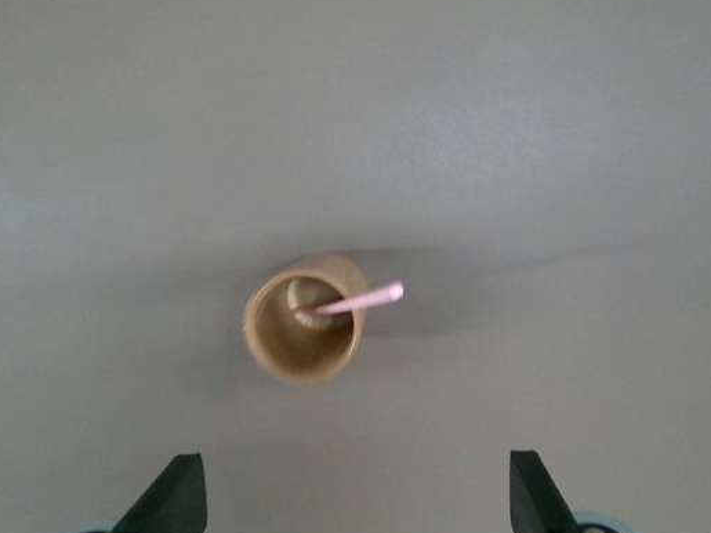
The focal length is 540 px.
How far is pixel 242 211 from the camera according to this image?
0.497 metres

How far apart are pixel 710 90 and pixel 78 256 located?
0.593 m

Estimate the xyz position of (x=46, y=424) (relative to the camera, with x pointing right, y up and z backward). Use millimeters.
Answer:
(-303, -155, -542)

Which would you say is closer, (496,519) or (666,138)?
(666,138)

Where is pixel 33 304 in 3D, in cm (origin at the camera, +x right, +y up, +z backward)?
(-30.4, -3.6, -52.5)

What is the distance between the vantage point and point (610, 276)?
18.76 inches

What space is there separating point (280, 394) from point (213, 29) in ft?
1.106

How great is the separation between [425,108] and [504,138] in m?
0.075

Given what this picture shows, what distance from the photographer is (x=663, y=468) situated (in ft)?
1.629

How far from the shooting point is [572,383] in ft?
1.617

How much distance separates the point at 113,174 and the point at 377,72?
25.7cm

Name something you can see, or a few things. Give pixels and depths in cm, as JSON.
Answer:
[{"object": "pale-pink chopstick", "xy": [362, 298], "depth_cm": 38.4}, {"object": "orange-brown wooden cup", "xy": [303, 327], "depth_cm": 48.5}]

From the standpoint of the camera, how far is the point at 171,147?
0.494 metres

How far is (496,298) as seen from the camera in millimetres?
488

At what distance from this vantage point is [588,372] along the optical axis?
0.490 meters

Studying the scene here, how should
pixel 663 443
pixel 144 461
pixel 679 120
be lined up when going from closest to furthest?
pixel 679 120
pixel 663 443
pixel 144 461

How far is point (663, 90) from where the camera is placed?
0.451 metres

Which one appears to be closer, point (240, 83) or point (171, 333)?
point (240, 83)
